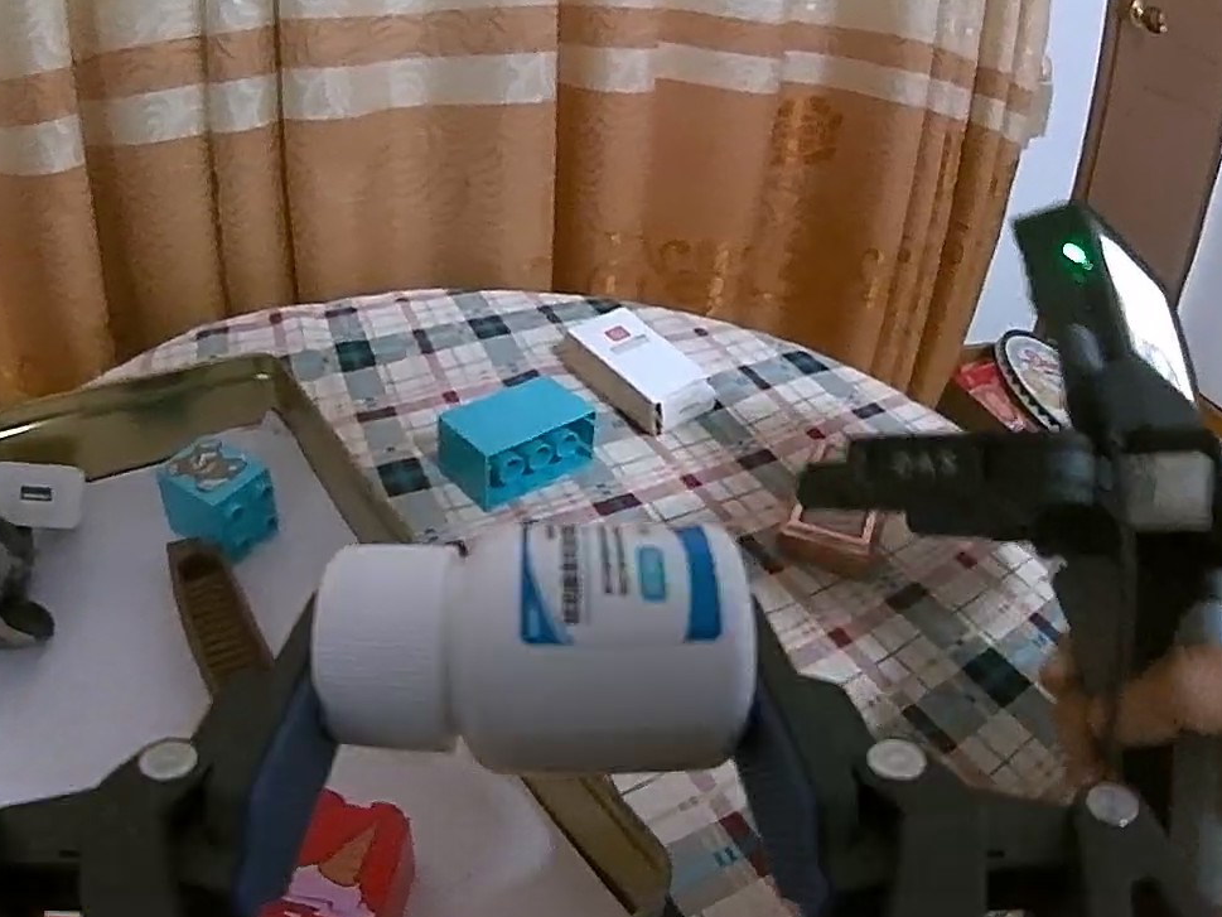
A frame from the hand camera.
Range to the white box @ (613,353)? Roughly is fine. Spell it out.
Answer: sixteen inches
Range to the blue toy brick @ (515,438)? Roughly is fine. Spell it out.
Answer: thirteen inches
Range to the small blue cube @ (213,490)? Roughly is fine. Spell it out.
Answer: eleven inches
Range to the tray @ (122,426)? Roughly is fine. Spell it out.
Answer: thirteen inches
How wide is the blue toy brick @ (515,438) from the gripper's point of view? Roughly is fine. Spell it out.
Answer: two inches
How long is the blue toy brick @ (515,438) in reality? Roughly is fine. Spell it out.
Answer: three inches
